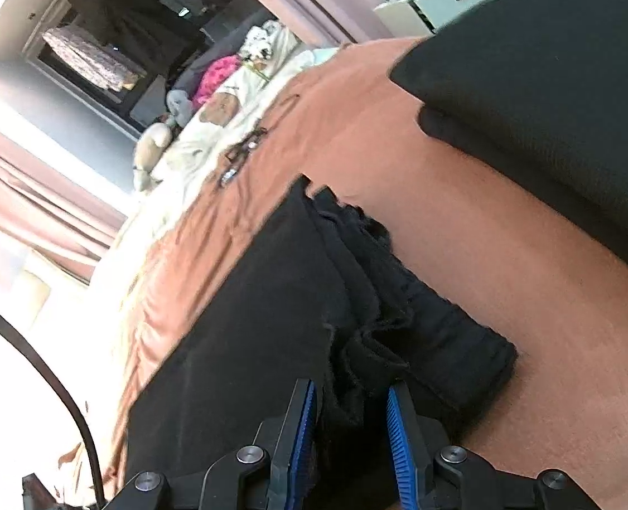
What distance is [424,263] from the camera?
0.214 m

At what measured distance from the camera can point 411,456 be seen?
0.221 feet

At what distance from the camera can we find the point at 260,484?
0.206 ft

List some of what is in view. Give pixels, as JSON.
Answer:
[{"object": "pants", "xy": [254, 328]}]

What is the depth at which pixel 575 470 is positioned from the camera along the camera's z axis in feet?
0.305

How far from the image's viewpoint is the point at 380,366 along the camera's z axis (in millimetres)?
113

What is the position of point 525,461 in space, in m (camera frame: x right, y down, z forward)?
(0.090, 0.086, 0.111)

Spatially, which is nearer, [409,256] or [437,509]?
[437,509]

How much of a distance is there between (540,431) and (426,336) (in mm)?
70

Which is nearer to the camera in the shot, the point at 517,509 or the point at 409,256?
the point at 517,509

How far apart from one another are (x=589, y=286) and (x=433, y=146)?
17.9 centimetres

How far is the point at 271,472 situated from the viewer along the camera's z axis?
6.5cm

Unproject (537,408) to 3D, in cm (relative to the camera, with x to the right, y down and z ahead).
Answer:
(9.8, 6.5, 12.1)

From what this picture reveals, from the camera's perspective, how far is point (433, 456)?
66 mm

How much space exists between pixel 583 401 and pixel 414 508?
109mm

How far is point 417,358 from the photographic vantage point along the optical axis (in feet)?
0.413

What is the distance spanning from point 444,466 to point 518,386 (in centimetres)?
9.9
